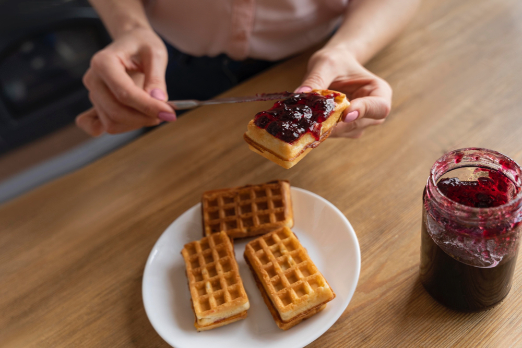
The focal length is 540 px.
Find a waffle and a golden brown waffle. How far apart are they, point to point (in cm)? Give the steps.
Waffle: at (299, 144), depth ≈ 47.3 cm
Golden brown waffle: at (287, 277), depth ≈ 51.1 cm
Gap across the image ≈ 12.4 cm
Depth gap = 51.1 − 47.3 = 3.8 cm
Distance = √(gap across the image² + depth gap²) = √(12.4² + 3.8²) = 13.0 cm
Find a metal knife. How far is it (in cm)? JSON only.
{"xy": [228, 100], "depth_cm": 55.5}
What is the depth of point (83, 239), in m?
0.599
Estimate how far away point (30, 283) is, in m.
0.569
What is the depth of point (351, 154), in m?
0.621
